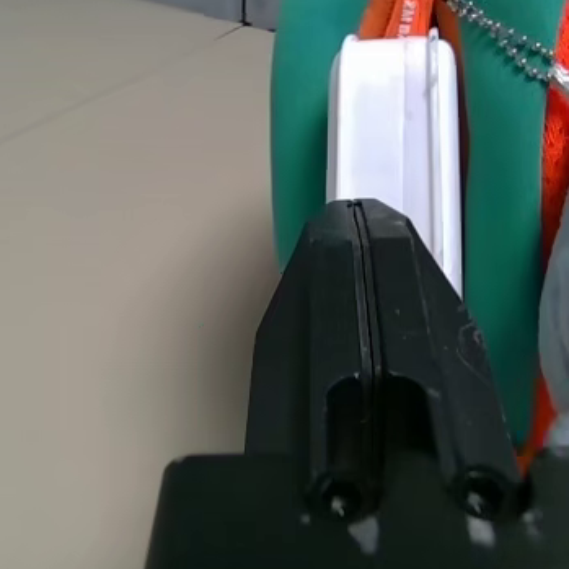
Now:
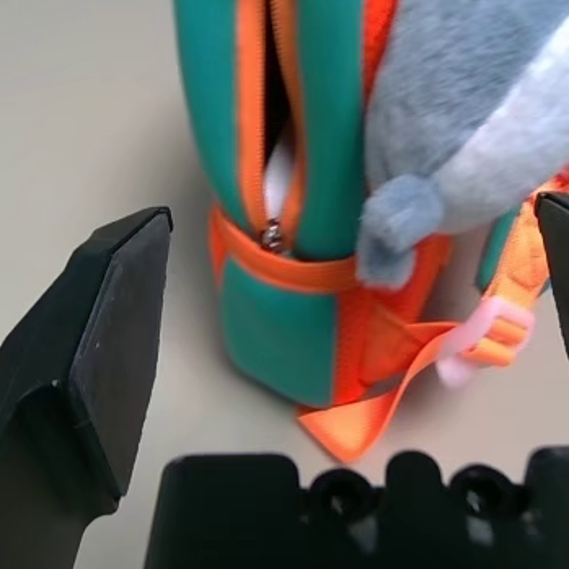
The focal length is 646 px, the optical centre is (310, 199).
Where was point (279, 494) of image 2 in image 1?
on the gripper
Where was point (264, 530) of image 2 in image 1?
on the gripper
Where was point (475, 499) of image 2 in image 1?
on the gripper
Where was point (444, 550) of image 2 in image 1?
on the gripper
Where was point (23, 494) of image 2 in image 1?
on the gripper
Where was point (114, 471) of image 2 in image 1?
on the gripper
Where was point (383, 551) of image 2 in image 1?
on the gripper
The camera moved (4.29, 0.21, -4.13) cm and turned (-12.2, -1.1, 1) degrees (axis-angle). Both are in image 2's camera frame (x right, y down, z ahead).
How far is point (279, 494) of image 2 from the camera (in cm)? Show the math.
Match in image 1: it moves with the camera, so can't triangulate
Depth ≈ 6.4 cm
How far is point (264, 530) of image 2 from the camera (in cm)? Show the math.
Match in image 1: it moves with the camera, so can't triangulate
Depth ≈ 6.1 cm
